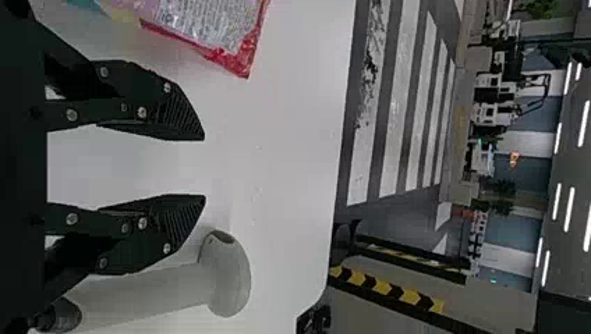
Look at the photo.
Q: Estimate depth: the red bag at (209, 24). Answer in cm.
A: 24.5 cm
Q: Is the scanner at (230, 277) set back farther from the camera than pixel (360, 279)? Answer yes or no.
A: no
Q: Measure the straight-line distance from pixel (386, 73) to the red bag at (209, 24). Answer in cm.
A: 277.1 cm
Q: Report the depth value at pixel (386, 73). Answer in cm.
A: 277.2 cm
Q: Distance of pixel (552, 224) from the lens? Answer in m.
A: 9.717 m
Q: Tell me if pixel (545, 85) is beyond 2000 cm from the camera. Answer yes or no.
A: no
